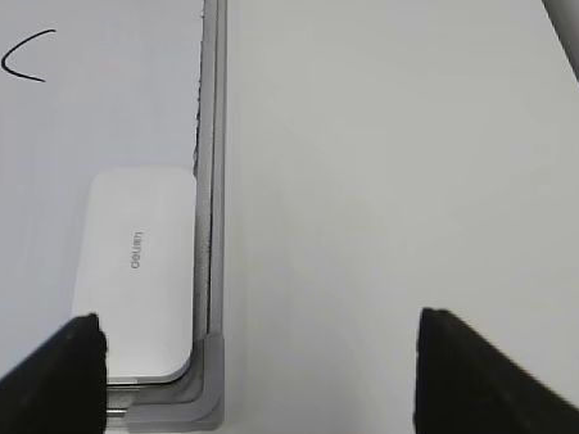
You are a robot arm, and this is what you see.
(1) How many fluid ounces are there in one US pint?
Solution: There are 16 US fluid ounces in one US pint.
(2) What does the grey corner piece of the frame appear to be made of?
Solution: It appears to be made of grey plastic.
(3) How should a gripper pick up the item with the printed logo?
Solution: Close the fingers gently on its two long opposite sides, taking care not to catch the raised frame right beside it, and lift it straight up.
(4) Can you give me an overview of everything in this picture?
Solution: A white board with a grey frame lies on the left, with a curved black mark near its top and a white rounded block printed with a logo near its lower corner. To the right is a wide, empty, pale surface. Two dark, blurry gripper fingers poke in at the bottom of the view.
(5) I want the one farther from the camera, the point at column 96, row 414 or the point at column 136, row 313.
Solution: the point at column 136, row 313
(6) Let me know the depth of the worktop at column 392, row 170.
Solution: 16.7 inches
